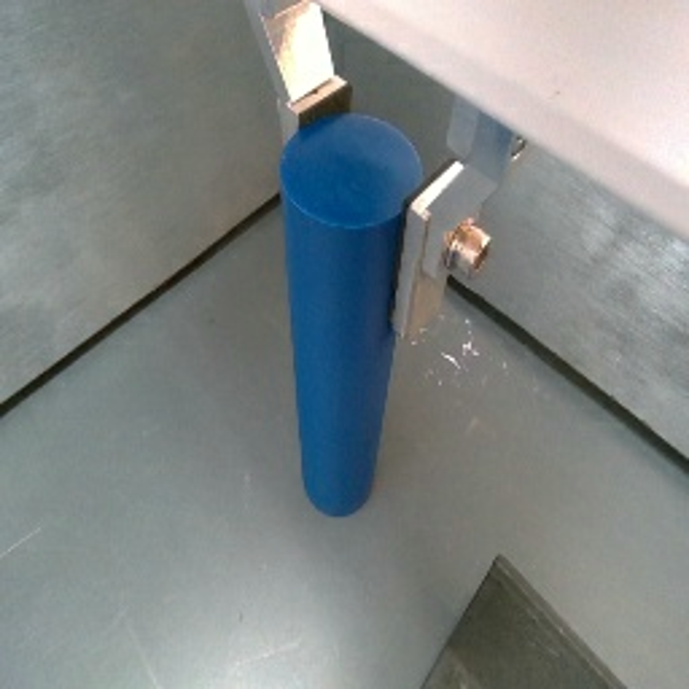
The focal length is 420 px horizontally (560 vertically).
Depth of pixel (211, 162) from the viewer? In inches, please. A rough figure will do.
Depth: 13 in.

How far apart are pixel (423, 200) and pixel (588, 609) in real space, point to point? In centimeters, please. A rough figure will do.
Roughly 18 cm.

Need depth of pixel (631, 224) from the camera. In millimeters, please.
Its depth is about 243 mm.

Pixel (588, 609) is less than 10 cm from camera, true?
No.

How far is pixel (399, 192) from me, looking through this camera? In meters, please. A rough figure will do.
0.11 m.

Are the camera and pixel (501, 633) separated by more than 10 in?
No.

